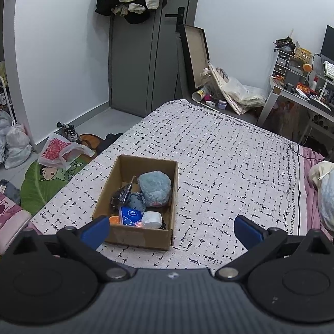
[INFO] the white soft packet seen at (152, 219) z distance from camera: 378 mm
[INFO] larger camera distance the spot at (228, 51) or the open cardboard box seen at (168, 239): The spot at (228, 51)
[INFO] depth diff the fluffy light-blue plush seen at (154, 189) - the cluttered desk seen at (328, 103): -389 mm
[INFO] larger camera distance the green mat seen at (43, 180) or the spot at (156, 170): The green mat seen at (43, 180)
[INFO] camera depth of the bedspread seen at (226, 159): 619 mm
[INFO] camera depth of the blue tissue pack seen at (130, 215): 394 mm
